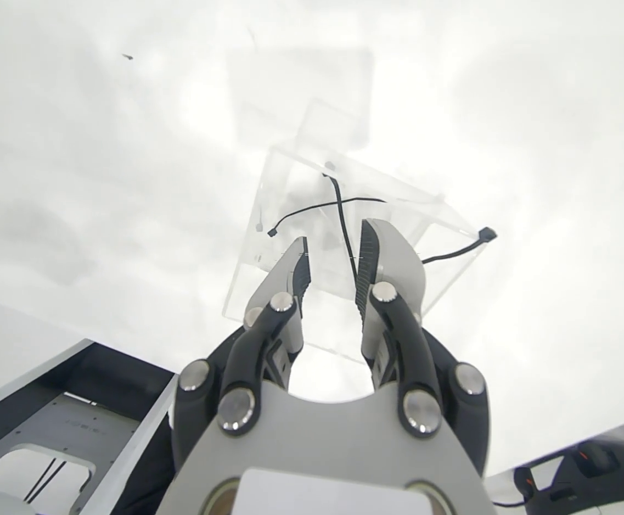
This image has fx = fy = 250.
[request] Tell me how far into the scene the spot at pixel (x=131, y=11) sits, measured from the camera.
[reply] The depth is 0.103 m.
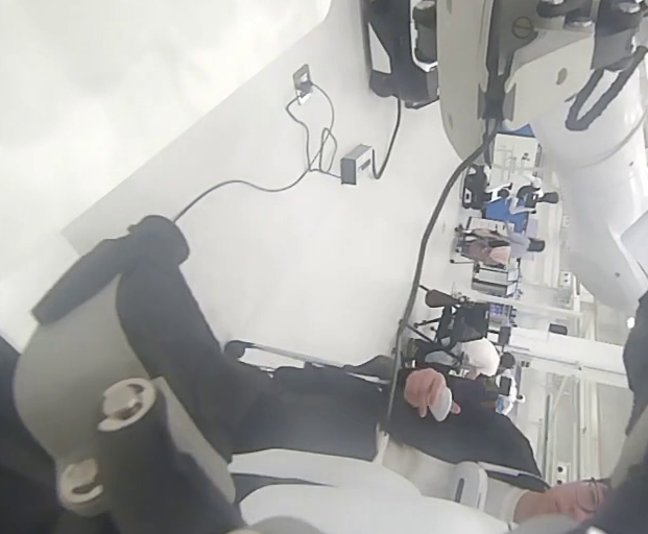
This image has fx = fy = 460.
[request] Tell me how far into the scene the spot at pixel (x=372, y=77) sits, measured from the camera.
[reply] The depth is 2.273 m.
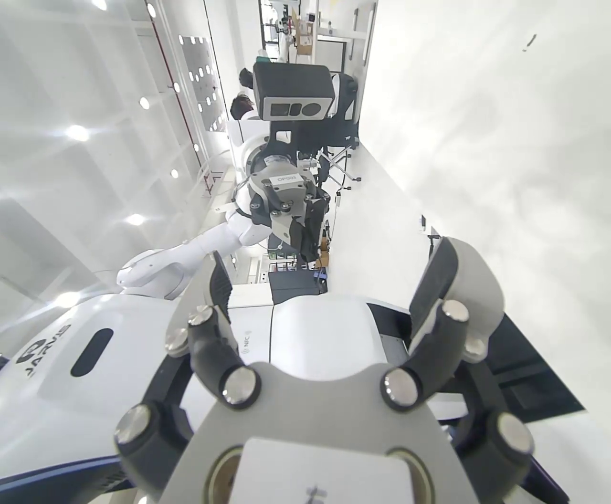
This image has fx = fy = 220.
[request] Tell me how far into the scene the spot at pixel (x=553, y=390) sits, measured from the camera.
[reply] The depth is 0.430 m.
